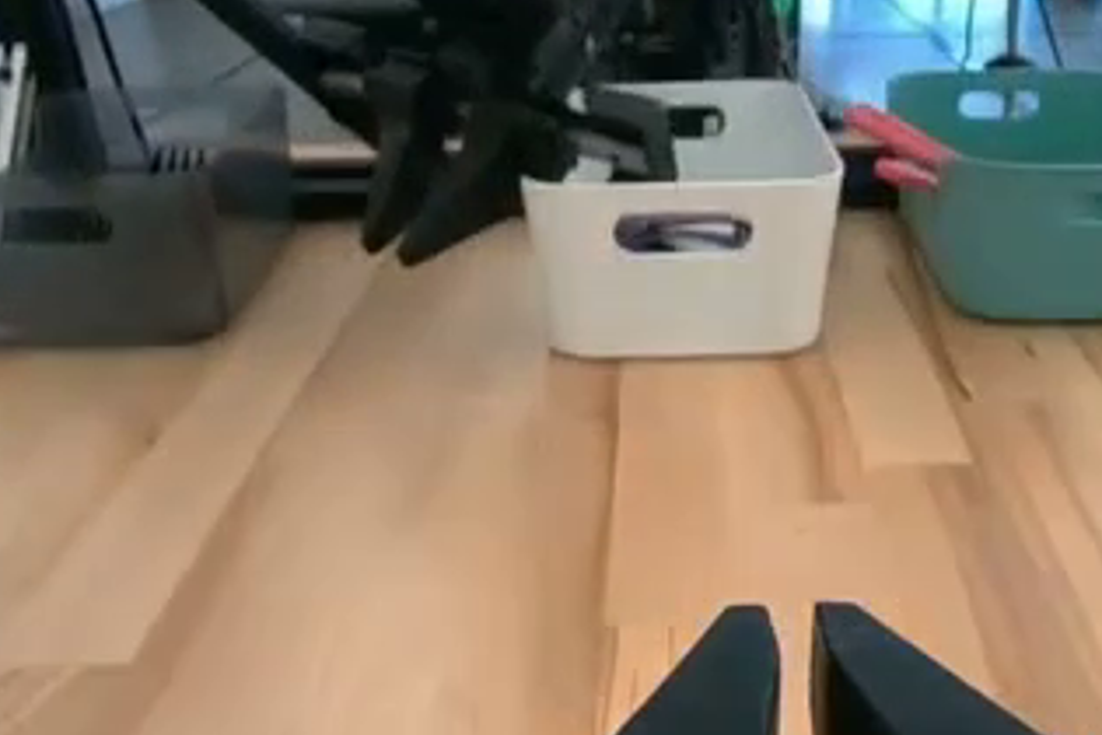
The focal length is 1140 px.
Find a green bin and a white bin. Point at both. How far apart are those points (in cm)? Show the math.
Green bin: at (1072, 215), depth ~ 49.7 cm
White bin: at (683, 264), depth ~ 47.4 cm
Difference in the image plane ~ 17.2 cm
Depth difference = 49.7 - 47.4 = 2.3 cm
Total distance = sqrt(difference in the image plane**2 + depth difference**2) = sqrt(17.2**2 + 2.3**2) = 17.4 cm
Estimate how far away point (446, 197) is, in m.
0.476
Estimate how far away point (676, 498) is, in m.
0.406
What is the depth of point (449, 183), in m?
0.477
